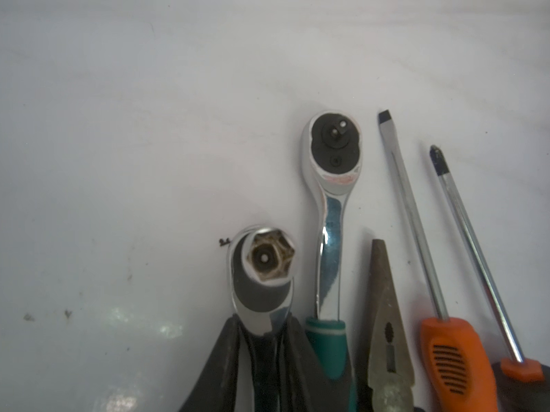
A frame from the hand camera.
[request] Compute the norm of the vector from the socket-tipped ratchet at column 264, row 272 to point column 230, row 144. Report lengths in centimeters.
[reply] 5.9 cm or so.
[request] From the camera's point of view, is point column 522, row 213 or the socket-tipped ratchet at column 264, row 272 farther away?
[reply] Point column 522, row 213, by depth.
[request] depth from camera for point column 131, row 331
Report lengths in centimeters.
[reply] Somewhere near 9.1 cm.
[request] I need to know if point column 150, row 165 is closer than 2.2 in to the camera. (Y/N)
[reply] N
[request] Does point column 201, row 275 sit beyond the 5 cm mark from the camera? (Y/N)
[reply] Y
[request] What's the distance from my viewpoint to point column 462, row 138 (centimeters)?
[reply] The depth is 14.2 cm.
